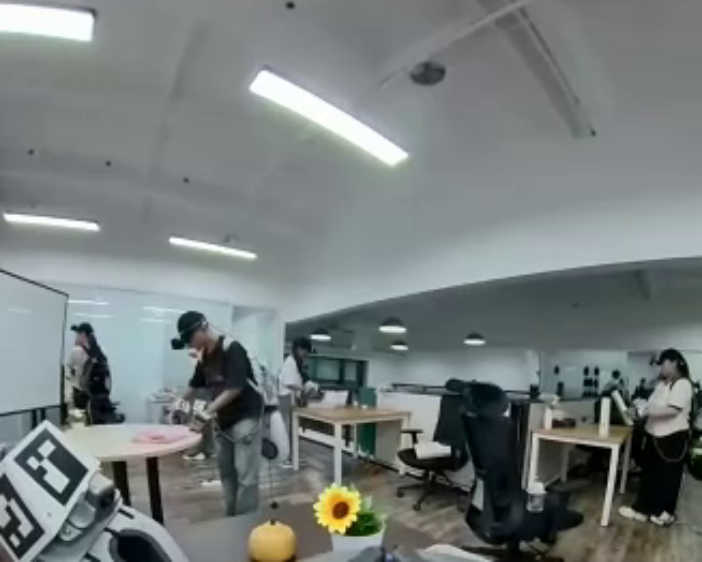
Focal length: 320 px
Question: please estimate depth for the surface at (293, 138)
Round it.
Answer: 3.6 m

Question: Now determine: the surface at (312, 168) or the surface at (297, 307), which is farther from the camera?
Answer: the surface at (297, 307)

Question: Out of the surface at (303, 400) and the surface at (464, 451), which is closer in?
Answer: the surface at (464, 451)

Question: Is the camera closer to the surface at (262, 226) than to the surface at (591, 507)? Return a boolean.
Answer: false

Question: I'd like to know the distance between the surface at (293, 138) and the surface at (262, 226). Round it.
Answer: 2.2 m

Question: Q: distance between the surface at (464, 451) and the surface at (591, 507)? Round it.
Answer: 1.4 m

